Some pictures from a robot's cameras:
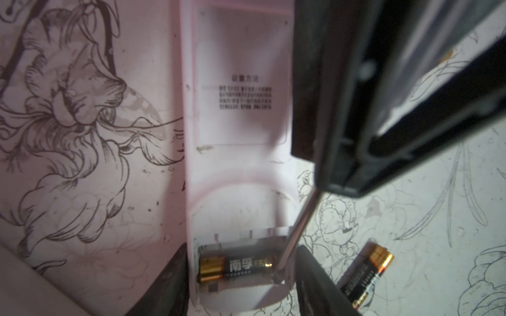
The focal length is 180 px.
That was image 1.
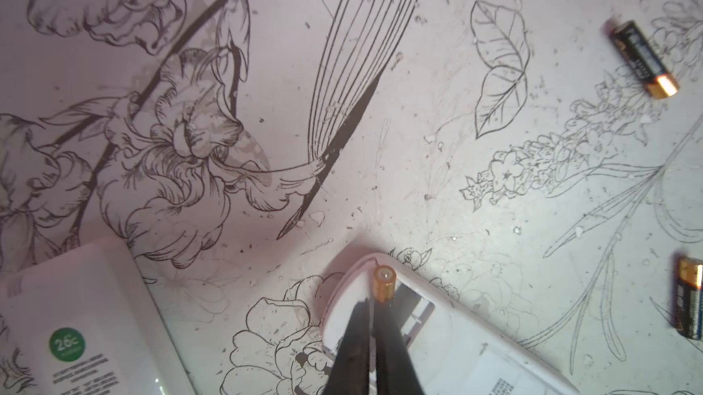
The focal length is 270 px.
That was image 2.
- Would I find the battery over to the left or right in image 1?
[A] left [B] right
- [B]
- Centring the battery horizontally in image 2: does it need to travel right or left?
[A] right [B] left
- [B]
